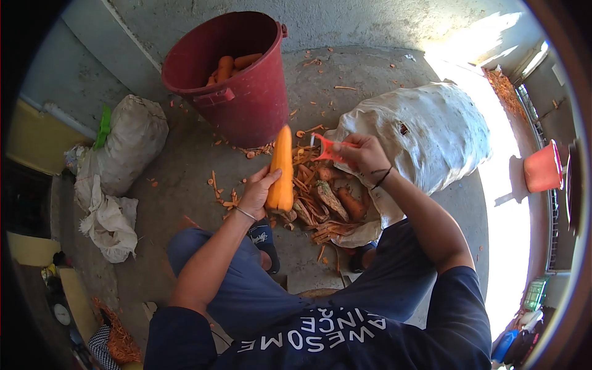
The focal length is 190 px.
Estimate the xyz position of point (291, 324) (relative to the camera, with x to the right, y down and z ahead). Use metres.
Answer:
(-0.004, 0.241, 0.272)

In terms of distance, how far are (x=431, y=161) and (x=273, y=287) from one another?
25.44 inches

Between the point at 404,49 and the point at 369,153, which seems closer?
the point at 369,153

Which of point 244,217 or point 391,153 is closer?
point 244,217

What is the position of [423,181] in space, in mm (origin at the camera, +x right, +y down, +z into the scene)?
(472, -24, 569)

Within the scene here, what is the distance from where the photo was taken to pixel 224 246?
35.0cm

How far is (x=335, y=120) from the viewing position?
0.892 meters

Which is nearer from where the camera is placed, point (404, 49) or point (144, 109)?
point (144, 109)

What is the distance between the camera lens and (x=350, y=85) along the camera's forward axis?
3.061 feet

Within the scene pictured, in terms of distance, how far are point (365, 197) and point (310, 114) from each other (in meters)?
0.487

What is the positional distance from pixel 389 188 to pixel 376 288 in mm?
217

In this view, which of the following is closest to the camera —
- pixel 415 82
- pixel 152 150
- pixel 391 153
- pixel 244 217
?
pixel 244 217

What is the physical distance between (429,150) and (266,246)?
73.8cm

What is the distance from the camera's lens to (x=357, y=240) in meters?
0.734

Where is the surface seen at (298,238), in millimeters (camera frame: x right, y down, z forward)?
(23, 222, 813)

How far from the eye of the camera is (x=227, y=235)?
1.166 feet

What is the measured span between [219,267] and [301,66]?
44.43 inches

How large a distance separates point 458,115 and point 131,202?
1754 mm

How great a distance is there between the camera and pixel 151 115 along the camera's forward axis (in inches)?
27.79

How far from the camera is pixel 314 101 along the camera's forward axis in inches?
36.31

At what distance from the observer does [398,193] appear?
333 millimetres

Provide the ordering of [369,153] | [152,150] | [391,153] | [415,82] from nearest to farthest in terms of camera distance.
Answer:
[369,153]
[391,153]
[152,150]
[415,82]

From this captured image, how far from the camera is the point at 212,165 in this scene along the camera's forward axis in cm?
90.2
